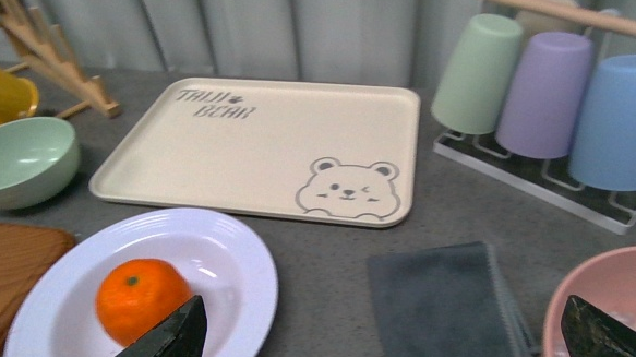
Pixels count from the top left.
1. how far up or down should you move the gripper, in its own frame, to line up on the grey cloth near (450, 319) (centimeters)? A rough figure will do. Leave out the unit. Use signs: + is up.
-20
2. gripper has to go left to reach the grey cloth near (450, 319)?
No
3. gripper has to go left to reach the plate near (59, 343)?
Yes
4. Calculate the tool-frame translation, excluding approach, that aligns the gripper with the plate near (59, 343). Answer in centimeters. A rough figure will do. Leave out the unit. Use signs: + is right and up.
[-24, -20]
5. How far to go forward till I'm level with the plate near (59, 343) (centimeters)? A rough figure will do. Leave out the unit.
17
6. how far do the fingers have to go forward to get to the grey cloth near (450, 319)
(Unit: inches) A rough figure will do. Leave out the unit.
8
